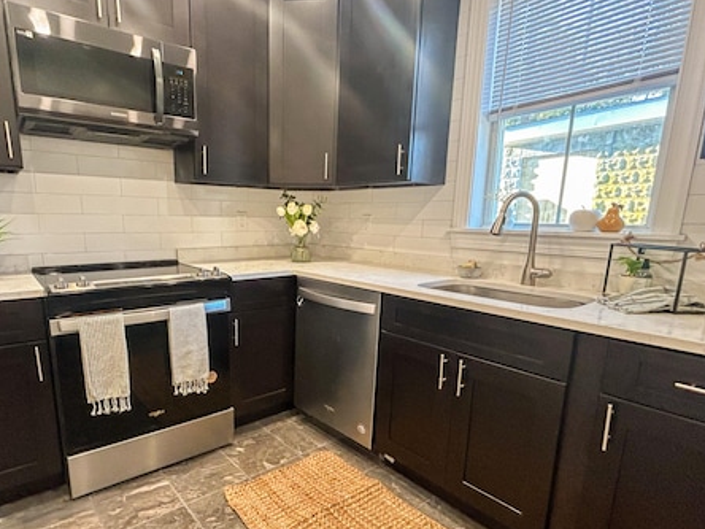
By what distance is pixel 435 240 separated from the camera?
8.29ft

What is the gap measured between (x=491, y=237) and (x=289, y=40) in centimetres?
160

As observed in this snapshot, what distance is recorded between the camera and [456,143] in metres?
2.43

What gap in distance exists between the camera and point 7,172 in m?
1.87

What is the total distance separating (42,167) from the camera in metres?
1.99

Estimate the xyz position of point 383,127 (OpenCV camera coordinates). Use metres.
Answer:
(0.14, -0.72, 2.34)

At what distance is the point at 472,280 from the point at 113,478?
6.69ft

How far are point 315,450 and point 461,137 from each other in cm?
189

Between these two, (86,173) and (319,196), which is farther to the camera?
(319,196)

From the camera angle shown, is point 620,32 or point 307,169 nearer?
point 620,32

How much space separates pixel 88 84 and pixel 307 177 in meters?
1.21

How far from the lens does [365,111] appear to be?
241 centimetres

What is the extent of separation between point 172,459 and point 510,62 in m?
2.64

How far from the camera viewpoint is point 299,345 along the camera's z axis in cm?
242

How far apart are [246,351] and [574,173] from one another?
6.13 ft

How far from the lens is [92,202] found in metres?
2.16

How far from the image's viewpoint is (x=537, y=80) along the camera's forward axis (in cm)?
223

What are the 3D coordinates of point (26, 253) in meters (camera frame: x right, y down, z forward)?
(-1.69, -0.06, 1.96)

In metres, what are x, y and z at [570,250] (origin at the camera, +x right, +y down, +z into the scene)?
(0.98, -0.05, 2.04)

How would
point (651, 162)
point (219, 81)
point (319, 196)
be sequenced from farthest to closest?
1. point (319, 196)
2. point (219, 81)
3. point (651, 162)

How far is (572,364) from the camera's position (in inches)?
56.6

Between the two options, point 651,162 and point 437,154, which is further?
point 437,154

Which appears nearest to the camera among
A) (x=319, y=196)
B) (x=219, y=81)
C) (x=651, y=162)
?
(x=651, y=162)
